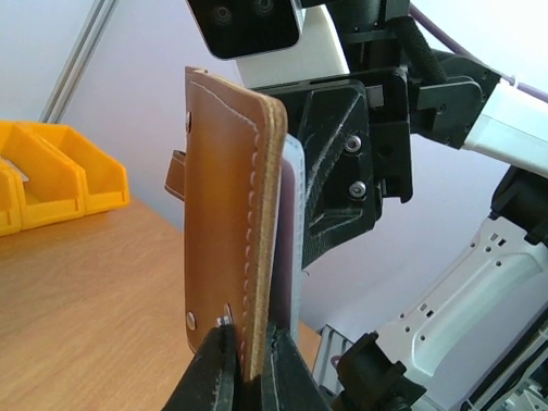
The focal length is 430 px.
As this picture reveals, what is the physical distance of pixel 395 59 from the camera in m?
0.260

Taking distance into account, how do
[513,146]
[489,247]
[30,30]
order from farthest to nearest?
[30,30]
[489,247]
[513,146]

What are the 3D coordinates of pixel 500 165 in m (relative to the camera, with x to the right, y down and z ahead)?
(0.374, -0.066, 0.726)

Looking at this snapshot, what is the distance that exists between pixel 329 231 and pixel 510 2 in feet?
2.300

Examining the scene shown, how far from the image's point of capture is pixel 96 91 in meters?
0.869

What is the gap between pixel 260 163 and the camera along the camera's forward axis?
7.3 cm

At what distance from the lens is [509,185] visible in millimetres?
465

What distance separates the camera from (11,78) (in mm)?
752

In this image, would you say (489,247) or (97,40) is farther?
(97,40)

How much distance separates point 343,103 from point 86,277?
47.4cm

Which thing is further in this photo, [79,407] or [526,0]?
[526,0]

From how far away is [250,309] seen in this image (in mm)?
76

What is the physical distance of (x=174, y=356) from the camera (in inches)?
20.06

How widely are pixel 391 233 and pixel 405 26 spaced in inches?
22.40

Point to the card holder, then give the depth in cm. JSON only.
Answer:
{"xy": [221, 236], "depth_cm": 10.0}

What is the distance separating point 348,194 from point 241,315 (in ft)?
0.373

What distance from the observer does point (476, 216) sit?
0.746 m

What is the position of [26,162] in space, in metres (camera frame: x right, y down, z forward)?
(-0.371, -0.064, 0.611)
